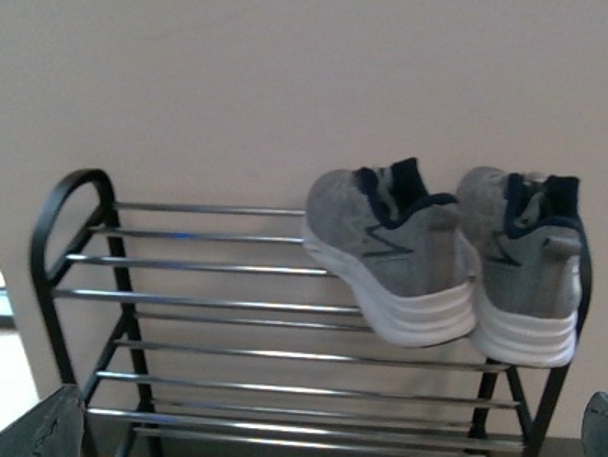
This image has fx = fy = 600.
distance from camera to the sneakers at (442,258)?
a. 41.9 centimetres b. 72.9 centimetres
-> a
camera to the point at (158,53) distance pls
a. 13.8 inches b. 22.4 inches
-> b
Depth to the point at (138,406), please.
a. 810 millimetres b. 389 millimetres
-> a
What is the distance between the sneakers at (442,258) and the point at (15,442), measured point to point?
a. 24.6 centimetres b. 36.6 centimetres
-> b
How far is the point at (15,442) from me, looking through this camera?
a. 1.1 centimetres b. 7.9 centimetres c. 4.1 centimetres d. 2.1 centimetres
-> b
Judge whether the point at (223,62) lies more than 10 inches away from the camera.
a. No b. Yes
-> b
